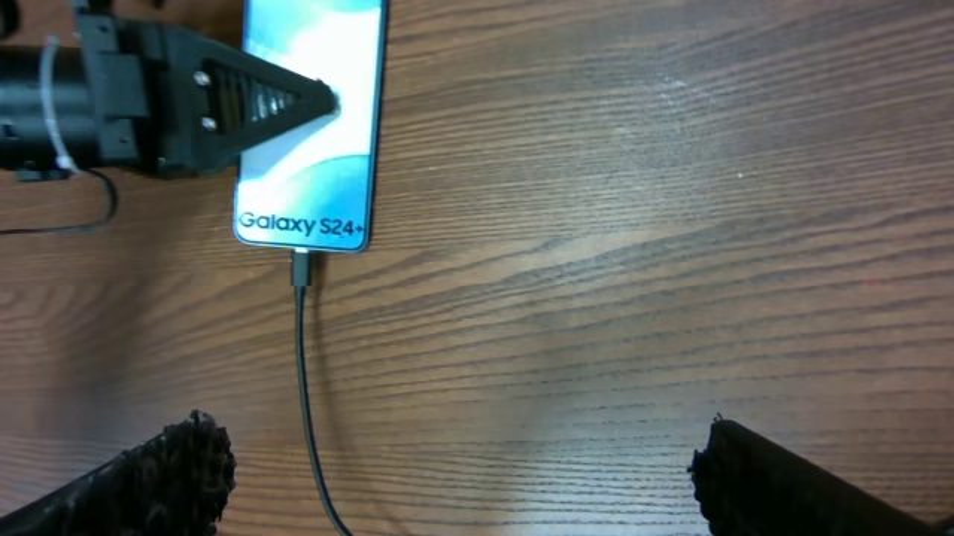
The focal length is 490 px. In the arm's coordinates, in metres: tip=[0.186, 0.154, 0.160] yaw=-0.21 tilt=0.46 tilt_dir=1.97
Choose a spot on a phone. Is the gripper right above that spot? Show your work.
Phone: pixel (306, 171)
Spot straight below the gripper: (562, 314)
Gap right in the picture ~ -0.151 m
Gap up in the picture ~ 0.079 m
Picture right, in the arm's axes = (cos(yaw), sin(yaw)) = (cos(-0.21), sin(-0.21)) = (0.978, -0.208)
Picture up, in the arm's axes = (-sin(yaw), cos(yaw)) = (0.208, 0.978)
Move = gap right * picture right + gap up * picture up = -0.151 * (0.978, -0.208) + 0.079 * (0.208, 0.978) = (-0.131, 0.109) m
New position = tip + move = (0.186, 0.154) + (-0.131, 0.109) = (0.055, 0.263) m
Length of the move = sqrt((-0.131)**2 + 0.109**2) = 0.170 m
Lined up (within 0.02 m)? 0.170 >= 0.02, so no
